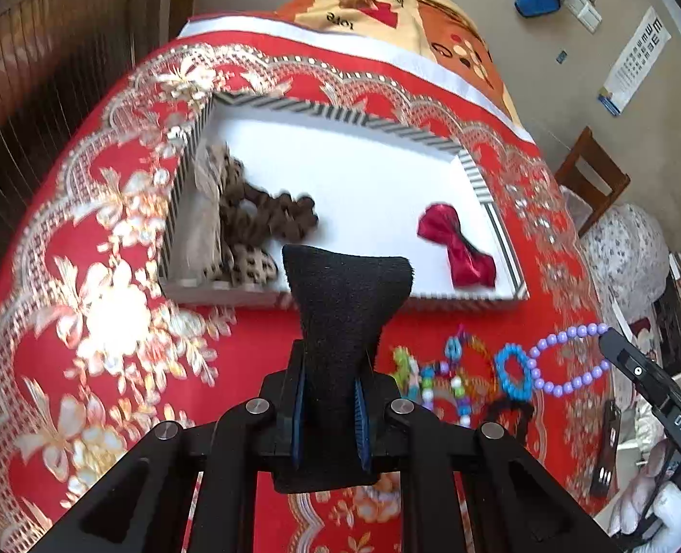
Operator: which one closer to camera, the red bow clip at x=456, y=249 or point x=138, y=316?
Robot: It's point x=138, y=316.
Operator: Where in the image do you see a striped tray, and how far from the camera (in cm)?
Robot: x=467, y=162, 35.1 centimeters
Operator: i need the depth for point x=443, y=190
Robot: It's about 34.4 centimeters away.
